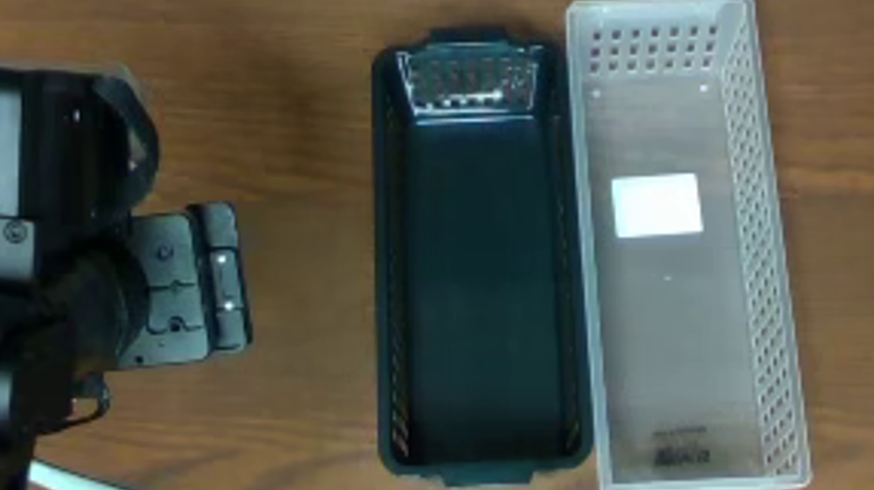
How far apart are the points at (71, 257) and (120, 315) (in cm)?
3.2
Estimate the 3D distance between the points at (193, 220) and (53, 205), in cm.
10.4
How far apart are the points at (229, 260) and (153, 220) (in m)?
0.04
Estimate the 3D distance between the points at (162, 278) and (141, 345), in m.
0.03
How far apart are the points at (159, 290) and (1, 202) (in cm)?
13.4
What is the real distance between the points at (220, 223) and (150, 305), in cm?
4.9
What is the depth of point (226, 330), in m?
0.61
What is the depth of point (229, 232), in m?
0.61
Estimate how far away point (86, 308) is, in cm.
51.4
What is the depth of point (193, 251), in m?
0.59
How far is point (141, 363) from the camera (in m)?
0.59
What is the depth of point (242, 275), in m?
0.61
